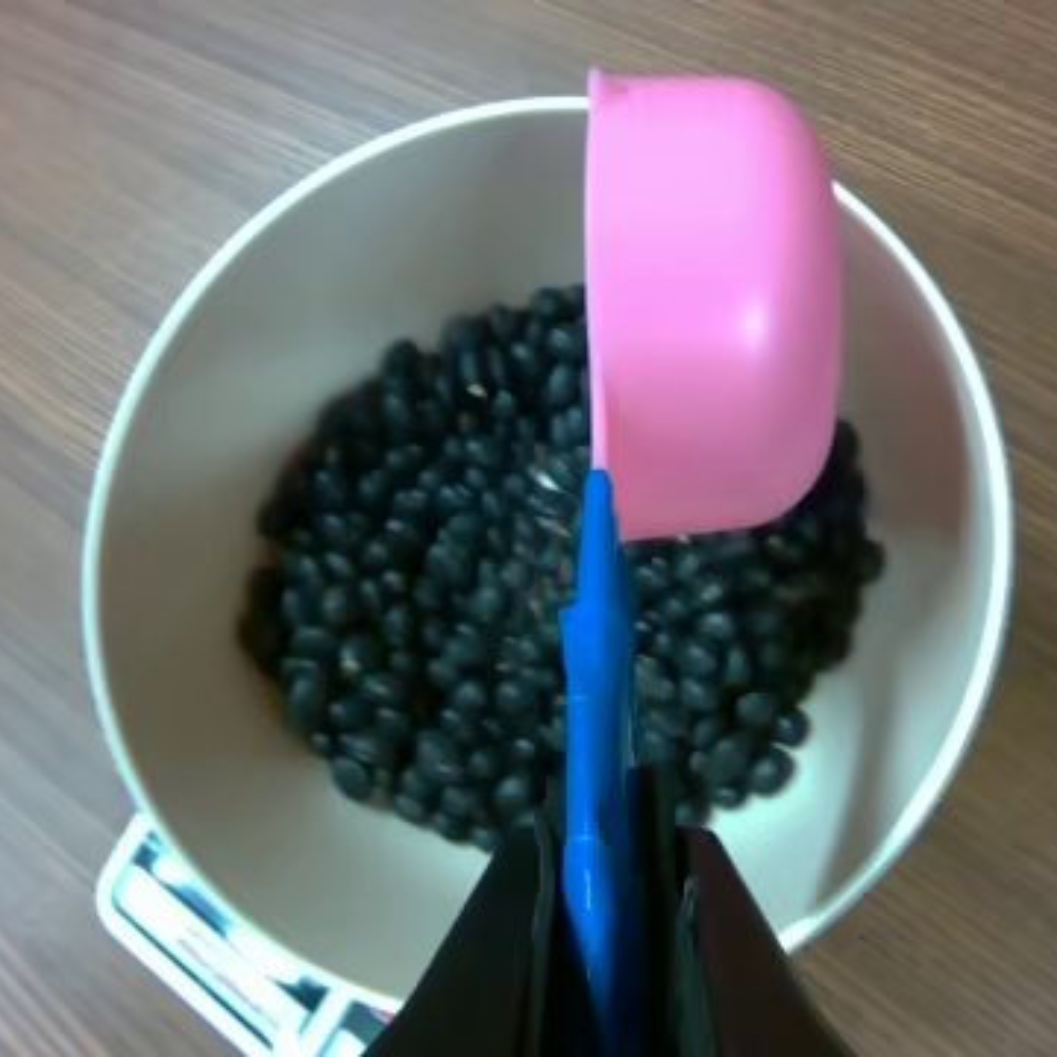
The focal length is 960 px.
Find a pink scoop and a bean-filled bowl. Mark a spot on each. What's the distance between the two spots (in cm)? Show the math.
Pink scoop: pixel (709, 204), depth ≈ 12.8 cm
Bean-filled bowl: pixel (344, 459), depth ≈ 22.2 cm
Gap across the image ≈ 8.1 cm
Depth gap = 22.2 - 12.8 = 9.4 cm
Distance = sqrt(gap across the image^2 + depth gap^2) = sqrt(8.1^2 + 9.4^2) = 12.4 cm
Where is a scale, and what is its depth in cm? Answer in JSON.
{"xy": [227, 970], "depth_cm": 24.7}
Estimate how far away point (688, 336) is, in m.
0.126
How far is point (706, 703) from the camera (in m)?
0.200
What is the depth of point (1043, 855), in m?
0.232
